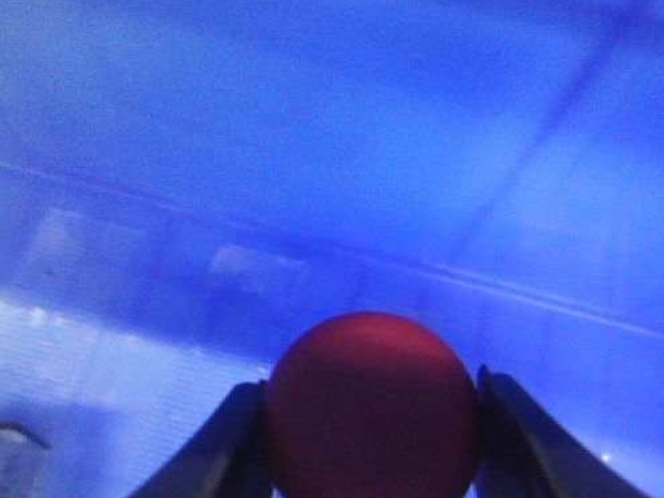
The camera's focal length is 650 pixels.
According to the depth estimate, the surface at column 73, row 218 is 214 mm from the camera.
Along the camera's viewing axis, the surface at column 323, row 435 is 104 mm out.
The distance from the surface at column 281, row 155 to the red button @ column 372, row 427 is 88 mm.
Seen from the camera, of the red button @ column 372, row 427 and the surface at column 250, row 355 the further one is the surface at column 250, row 355.
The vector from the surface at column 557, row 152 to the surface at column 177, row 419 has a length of 126 mm.
